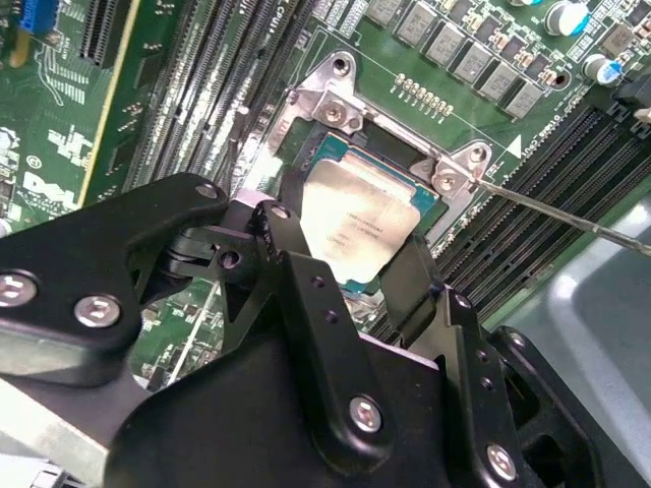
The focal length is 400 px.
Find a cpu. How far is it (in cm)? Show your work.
Location: (356, 214)
Endpoints: (304, 184), (401, 246)
Span in pixels = √((401 − 304)² + (246 − 184)²) = 115 px
Real span ≈ 4.3 cm
Distance = focal length × real span / span in pixels = 400 × 4.3 / 115 = 15.0 cm
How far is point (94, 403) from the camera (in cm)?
5.8
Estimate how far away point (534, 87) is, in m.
0.125
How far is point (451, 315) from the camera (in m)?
0.109
